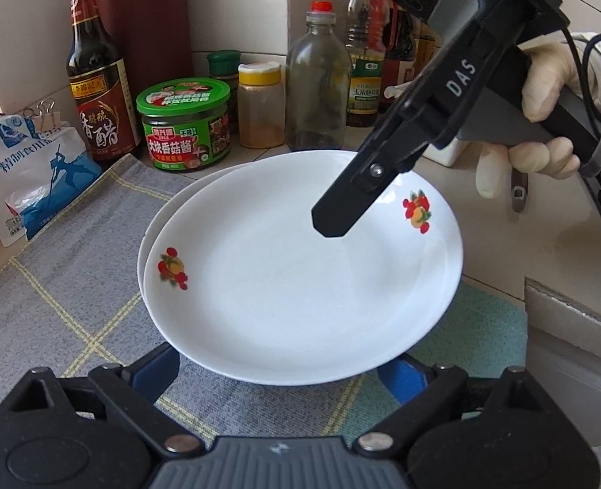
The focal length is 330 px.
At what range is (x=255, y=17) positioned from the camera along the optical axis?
314 mm

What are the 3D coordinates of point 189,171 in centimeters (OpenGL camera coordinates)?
(-11.4, 7.7, -32.4)

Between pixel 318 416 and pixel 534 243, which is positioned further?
pixel 534 243

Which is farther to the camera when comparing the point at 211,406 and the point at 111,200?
the point at 111,200

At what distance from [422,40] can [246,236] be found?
547 millimetres

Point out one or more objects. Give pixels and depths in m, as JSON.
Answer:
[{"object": "top plate", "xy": [296, 280], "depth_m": 0.181}, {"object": "checked cloth", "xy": [61, 315], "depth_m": 0.188}, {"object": "dark bottle", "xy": [98, 135], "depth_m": 0.296}, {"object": "salt bag", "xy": [31, 164], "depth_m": 0.238}, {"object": "green jar", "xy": [184, 143], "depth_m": 0.302}]

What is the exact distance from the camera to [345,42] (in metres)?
0.355

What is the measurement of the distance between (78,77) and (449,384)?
37.9 centimetres

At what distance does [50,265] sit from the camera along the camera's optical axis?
0.725 ft

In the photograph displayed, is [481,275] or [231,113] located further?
[231,113]

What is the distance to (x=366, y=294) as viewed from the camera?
16.6 cm

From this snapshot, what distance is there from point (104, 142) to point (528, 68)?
38.2 centimetres

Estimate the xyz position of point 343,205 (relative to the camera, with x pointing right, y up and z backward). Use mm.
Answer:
(18, 16, -137)

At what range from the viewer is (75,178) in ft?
0.882

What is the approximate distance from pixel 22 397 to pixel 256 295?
12.6 centimetres

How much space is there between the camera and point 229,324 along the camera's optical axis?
15.6 centimetres

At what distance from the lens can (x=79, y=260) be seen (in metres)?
0.229

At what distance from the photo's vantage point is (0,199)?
22.7cm
